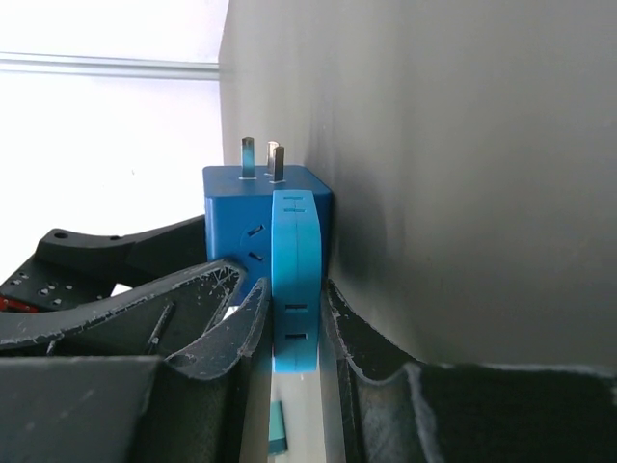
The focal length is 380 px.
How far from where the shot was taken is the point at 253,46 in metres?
0.359

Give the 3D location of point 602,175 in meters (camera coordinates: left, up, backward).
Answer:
(-0.049, 0.010, -0.063)

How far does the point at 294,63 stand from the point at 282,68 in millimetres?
29

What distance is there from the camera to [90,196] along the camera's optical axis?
2.585 feet

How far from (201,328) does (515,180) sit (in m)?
0.146

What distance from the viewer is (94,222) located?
797mm

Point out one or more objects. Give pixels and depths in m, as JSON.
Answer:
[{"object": "thin cyan plug", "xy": [291, 232], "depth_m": 0.122}]

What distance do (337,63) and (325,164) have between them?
0.155 ft

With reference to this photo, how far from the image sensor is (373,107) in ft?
0.453

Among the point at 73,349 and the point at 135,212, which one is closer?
the point at 73,349

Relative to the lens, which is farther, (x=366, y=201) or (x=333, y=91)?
(x=333, y=91)

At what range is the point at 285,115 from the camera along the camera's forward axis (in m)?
0.260

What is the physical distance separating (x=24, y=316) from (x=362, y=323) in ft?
0.501

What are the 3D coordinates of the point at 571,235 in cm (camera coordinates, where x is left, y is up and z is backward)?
(-4.8, 0.0, -6.8)

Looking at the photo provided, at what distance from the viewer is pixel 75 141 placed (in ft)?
2.507

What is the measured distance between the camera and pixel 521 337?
0.080 m

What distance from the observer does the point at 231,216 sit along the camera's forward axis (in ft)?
0.546

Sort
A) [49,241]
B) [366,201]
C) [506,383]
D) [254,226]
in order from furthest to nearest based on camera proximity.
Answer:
[49,241]
[254,226]
[366,201]
[506,383]
